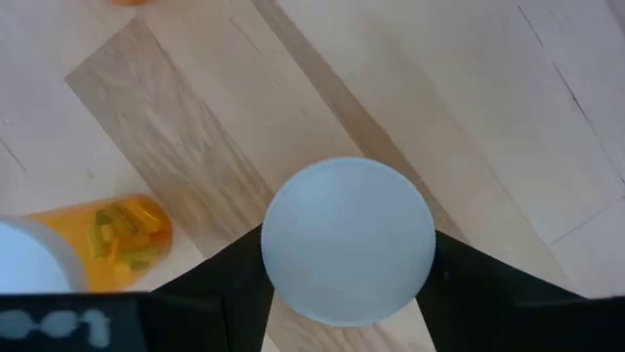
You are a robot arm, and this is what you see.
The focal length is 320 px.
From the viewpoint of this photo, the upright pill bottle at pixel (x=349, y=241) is 8.1 cm away.
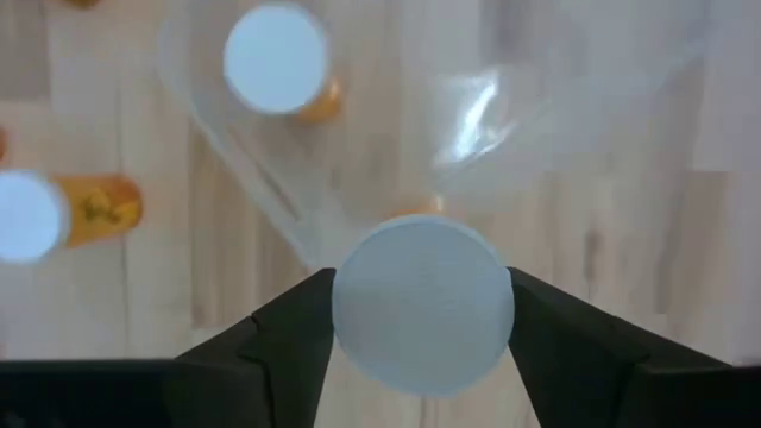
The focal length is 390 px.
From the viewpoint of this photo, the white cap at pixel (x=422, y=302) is 9.5 cm away.
